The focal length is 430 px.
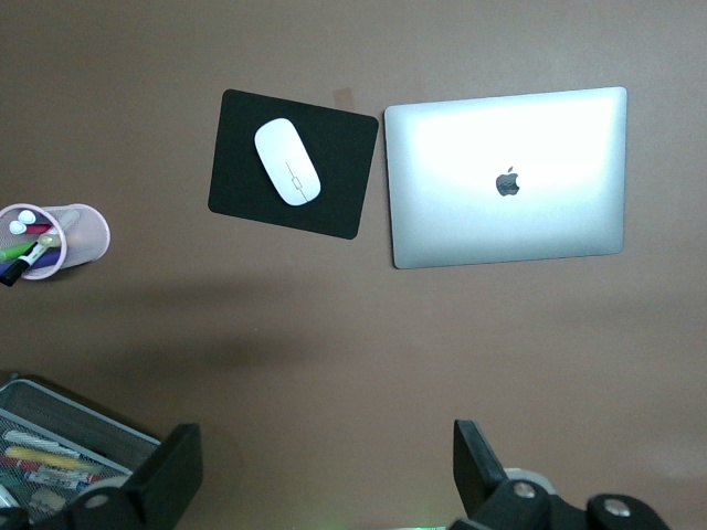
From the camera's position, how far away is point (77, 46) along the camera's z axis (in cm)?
54.9

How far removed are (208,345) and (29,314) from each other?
0.875 feet

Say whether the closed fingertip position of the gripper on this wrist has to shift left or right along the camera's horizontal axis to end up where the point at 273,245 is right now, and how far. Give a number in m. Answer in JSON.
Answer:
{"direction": "left", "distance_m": 0.104}

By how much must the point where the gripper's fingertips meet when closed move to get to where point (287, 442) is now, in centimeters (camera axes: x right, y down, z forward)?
(-9.3, 19.5, 47.2)

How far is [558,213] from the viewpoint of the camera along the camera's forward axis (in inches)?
21.92

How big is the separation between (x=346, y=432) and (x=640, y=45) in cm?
64.0

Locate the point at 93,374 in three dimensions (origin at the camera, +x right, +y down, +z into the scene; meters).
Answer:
(-0.391, 0.156, 0.630)

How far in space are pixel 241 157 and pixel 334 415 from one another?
0.39 metres

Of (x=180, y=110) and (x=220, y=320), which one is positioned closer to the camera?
(x=180, y=110)

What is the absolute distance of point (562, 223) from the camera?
55.9 cm

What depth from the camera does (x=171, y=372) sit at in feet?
2.05

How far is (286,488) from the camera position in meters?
0.65

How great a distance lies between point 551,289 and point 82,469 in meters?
0.70

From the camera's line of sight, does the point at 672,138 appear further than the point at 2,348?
No

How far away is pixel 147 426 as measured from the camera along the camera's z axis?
2.102 ft

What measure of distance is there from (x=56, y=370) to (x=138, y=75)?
441 millimetres

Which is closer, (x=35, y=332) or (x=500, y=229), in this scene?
(x=500, y=229)

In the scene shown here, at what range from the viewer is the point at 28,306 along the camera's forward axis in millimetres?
615

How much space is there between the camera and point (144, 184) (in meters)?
0.58

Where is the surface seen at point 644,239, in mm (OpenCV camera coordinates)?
(382, -41, 563)

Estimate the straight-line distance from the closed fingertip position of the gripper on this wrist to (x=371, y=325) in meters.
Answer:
0.44

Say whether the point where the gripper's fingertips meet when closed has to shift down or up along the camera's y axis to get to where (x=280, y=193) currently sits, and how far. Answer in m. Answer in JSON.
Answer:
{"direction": "up", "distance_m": 0.160}

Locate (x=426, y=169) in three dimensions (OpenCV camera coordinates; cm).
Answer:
(9.0, -13.0, 55.3)

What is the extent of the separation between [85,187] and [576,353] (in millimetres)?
716

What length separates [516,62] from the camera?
0.53 metres
